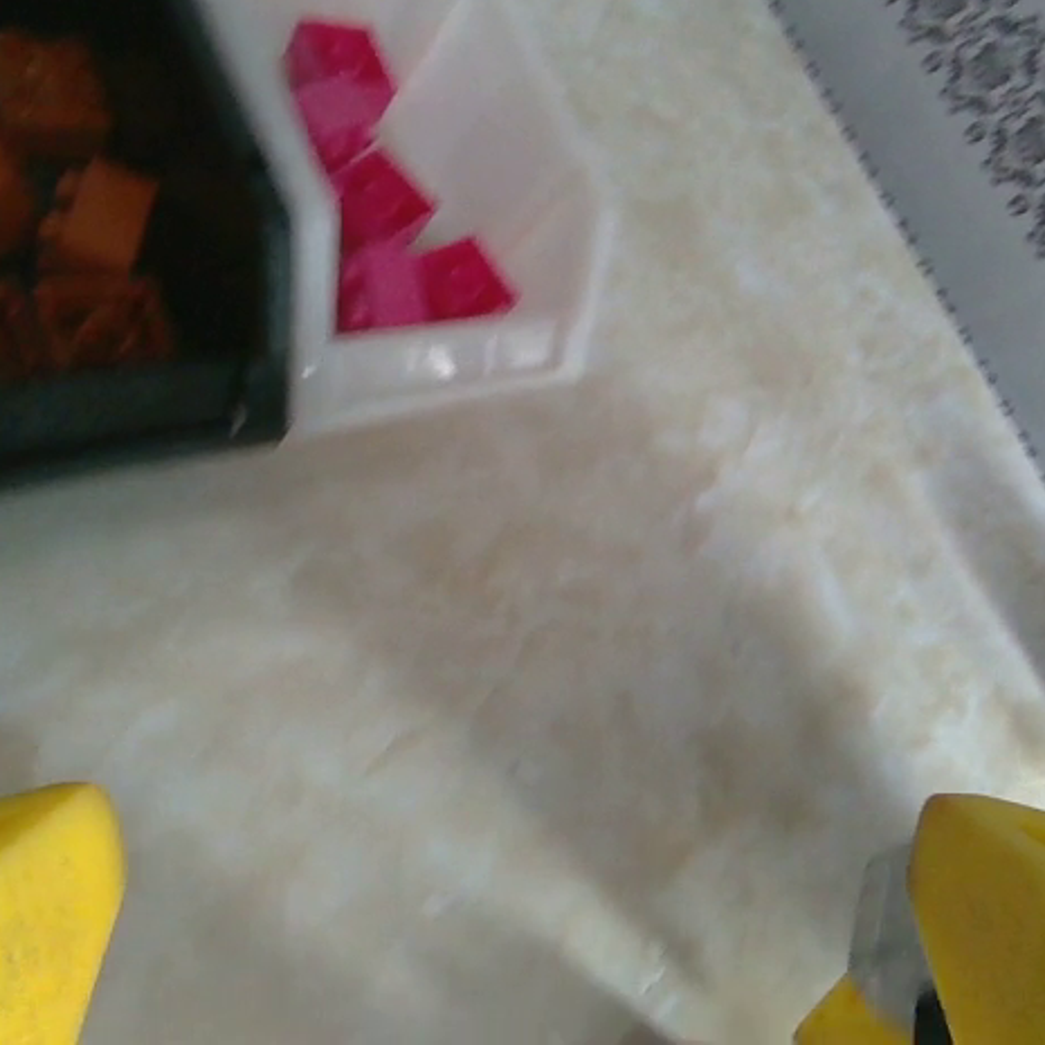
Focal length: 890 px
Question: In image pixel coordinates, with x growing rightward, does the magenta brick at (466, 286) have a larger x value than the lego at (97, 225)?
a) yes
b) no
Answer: a

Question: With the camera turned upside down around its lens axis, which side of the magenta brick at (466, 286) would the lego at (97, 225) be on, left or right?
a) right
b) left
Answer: a

